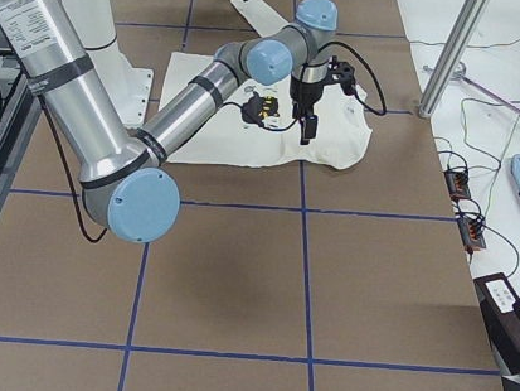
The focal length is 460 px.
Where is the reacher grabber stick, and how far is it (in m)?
(461, 73), 1.693 m
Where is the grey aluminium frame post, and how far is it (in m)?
(466, 30), 1.186 m
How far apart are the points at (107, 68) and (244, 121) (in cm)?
43.0
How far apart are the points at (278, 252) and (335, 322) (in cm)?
21.4
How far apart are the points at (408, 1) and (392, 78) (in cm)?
68.3
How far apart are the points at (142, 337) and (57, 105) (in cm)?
57.6
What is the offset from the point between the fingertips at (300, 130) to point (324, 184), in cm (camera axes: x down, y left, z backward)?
12.0, -9.4, -15.7
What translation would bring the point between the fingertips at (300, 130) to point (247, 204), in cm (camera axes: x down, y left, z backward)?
17.7, 12.1, -11.5
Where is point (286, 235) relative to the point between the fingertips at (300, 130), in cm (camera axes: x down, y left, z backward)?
25.6, 2.4, -6.5
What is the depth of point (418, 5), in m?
1.972
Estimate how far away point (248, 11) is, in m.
1.766
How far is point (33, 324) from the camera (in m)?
1.050
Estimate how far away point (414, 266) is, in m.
1.134
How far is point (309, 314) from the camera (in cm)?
106.3
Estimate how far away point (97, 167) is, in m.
0.677
